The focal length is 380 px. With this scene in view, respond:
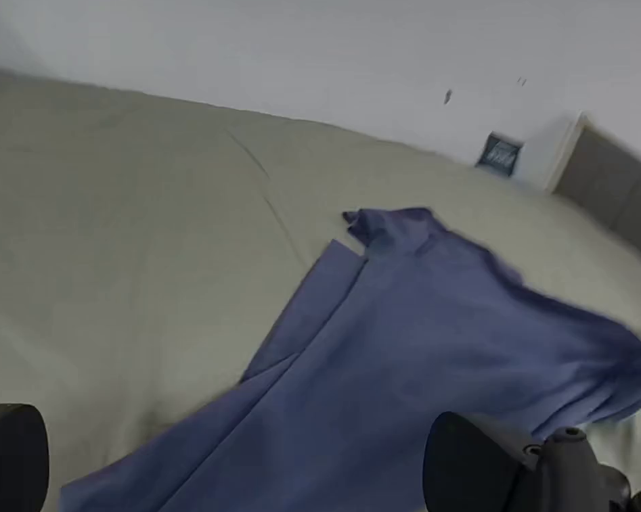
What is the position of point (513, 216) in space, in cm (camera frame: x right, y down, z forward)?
(49.5, -9.3, 91.2)

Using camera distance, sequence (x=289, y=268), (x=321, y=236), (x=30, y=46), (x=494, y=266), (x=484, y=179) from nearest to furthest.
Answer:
1. (x=289, y=268)
2. (x=321, y=236)
3. (x=494, y=266)
4. (x=30, y=46)
5. (x=484, y=179)

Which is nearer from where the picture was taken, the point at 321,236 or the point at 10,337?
the point at 10,337

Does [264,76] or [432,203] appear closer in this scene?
[432,203]

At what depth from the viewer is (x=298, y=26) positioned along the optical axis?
0.90 m

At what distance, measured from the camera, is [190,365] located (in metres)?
0.30

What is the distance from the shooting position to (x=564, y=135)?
129.3cm

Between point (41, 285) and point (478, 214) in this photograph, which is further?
point (478, 214)

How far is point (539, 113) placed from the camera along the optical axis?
1.22 meters

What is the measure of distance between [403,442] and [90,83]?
3.552 ft

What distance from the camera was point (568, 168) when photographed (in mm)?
1258

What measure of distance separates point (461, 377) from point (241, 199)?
36.9 centimetres

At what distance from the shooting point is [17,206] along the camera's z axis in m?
0.35

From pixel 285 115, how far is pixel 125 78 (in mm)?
464

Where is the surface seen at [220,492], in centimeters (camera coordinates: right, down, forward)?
(-6.0, 16.0, 22.1)

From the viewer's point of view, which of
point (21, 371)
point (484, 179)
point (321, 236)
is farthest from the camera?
point (484, 179)

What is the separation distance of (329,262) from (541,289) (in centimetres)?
43.2

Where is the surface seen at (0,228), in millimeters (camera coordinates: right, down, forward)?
(-348, -28, 319)

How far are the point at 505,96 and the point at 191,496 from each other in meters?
1.38

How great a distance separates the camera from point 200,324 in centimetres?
33.4

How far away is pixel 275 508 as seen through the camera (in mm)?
225

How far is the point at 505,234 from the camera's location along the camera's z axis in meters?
0.79

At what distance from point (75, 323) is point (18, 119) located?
518 millimetres
